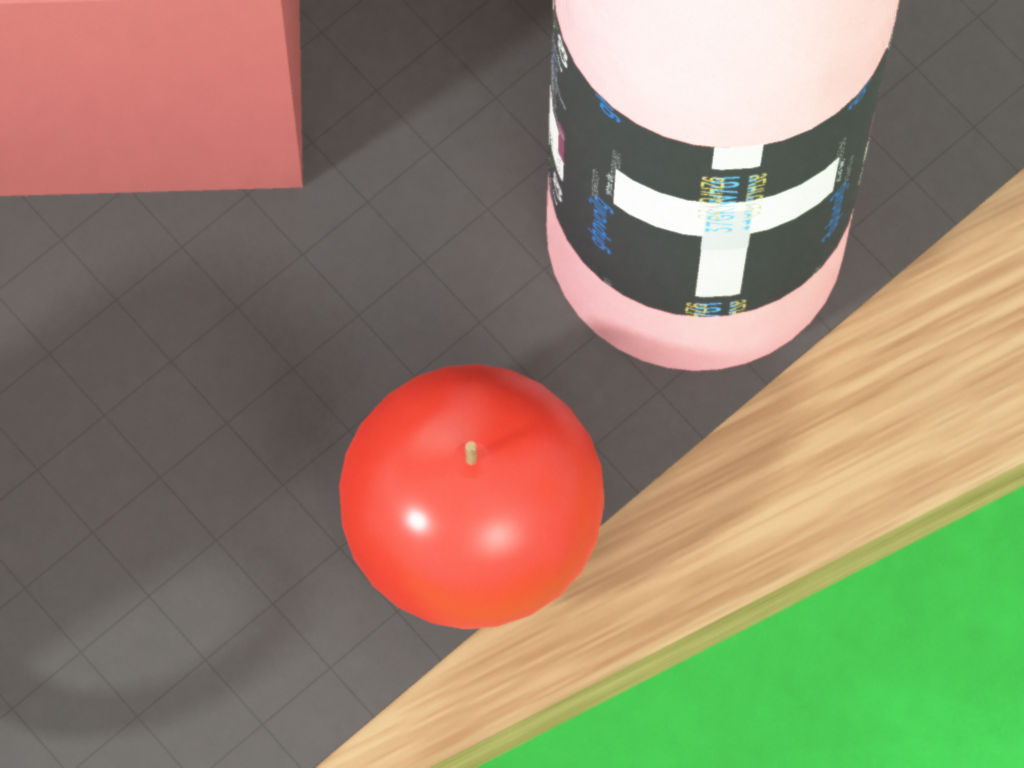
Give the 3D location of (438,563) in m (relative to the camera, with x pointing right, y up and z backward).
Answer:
(-0.017, -0.042, -1.011)

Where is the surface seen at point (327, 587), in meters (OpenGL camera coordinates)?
(-0.046, -0.050, -1.060)

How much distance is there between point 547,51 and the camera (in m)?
1.107

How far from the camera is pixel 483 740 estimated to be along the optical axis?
41.44 inches

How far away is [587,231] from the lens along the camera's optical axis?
1.024 meters

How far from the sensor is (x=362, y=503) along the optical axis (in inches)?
40.11

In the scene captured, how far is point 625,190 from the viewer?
3.213 feet

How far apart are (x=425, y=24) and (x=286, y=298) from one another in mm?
83

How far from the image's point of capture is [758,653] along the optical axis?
1.686 metres

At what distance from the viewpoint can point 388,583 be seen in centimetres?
102.3

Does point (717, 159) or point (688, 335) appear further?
point (688, 335)

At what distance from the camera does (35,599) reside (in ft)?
3.475

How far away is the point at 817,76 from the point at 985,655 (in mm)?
803

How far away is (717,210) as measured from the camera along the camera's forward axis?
97.3cm

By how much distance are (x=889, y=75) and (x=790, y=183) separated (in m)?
0.147

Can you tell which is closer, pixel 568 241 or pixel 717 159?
pixel 717 159

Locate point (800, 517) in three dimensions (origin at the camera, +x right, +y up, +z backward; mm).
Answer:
(72, -33, -1068)

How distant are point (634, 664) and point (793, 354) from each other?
89 mm

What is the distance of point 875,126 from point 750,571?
123 mm

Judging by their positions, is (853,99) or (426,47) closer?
(853,99)

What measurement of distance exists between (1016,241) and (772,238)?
117 mm
